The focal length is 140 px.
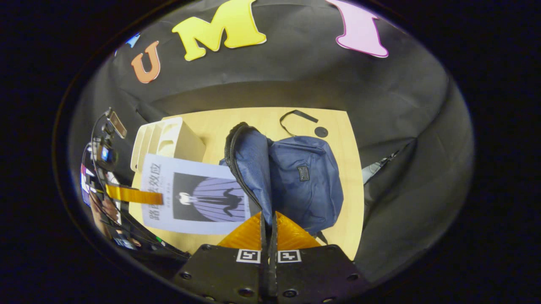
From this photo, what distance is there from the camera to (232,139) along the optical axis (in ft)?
0.532

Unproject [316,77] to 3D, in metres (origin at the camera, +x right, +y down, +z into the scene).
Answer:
(0.161, -0.312, 0.388)

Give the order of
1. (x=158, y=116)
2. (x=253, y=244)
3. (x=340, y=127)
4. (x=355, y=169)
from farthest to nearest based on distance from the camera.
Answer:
1. (x=158, y=116)
2. (x=340, y=127)
3. (x=355, y=169)
4. (x=253, y=244)

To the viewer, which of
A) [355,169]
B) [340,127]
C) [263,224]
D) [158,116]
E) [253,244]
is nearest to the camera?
[253,244]

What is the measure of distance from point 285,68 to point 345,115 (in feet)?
1.200

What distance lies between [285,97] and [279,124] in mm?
139

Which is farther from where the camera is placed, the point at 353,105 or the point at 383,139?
the point at 383,139

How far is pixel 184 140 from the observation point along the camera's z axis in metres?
0.397

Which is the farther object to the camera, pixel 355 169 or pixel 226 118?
pixel 226 118

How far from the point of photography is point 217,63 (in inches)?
14.71

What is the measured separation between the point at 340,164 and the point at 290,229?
0.411 meters

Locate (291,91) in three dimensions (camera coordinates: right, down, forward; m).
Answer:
(0.083, -0.292, 0.490)

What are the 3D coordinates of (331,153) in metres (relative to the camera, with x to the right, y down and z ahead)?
(0.204, -0.007, 0.424)

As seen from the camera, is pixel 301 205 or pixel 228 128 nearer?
pixel 301 205

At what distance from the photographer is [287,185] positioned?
39.3cm

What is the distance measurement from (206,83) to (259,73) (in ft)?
0.832

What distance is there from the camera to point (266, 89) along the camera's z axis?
495mm

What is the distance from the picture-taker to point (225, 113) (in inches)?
25.26

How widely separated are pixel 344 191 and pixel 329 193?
7.9 centimetres

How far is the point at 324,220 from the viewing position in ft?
1.067

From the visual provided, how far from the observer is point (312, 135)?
0.513 m

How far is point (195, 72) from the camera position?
0.412m

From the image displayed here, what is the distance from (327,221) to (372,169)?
3.027 ft
